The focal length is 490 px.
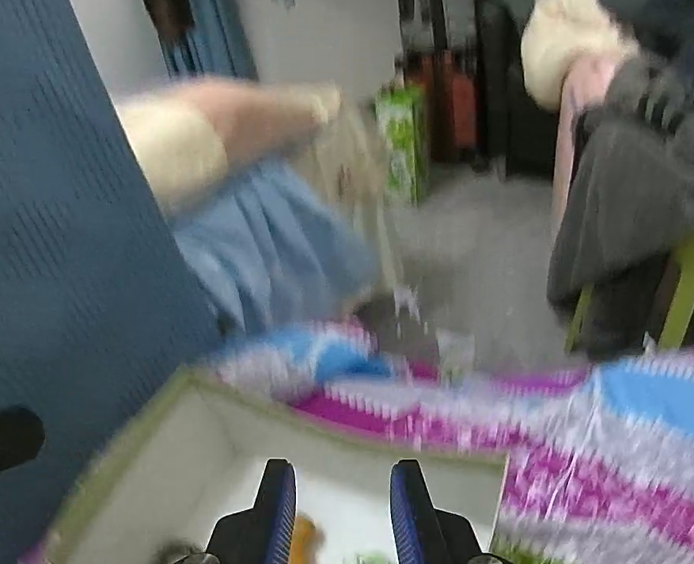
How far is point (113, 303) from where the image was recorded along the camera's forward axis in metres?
0.38

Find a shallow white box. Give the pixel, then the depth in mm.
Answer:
(151, 510), 322 mm

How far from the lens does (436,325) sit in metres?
1.13

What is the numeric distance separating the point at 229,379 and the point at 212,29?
91.17 inches

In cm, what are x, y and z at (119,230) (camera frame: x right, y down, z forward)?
(-19.3, -4.8, 38.5)

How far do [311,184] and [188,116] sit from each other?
258 mm

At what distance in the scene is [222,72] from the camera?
91.17 inches

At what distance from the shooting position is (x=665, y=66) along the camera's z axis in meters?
0.67

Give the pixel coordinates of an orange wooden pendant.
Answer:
[299,562]

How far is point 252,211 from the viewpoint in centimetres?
57.5

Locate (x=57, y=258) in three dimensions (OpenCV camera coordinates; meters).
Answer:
(-0.225, -0.025, 0.333)

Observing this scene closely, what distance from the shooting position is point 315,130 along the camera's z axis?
64.4 cm

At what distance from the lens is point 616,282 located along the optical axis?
2.739ft

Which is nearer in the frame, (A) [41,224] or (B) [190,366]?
(A) [41,224]

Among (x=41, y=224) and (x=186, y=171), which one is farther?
(x=186, y=171)

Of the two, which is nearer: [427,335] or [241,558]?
[241,558]

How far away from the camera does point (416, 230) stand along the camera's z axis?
1458 mm

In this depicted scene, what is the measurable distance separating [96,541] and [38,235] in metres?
0.23

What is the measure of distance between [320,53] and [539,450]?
2321mm
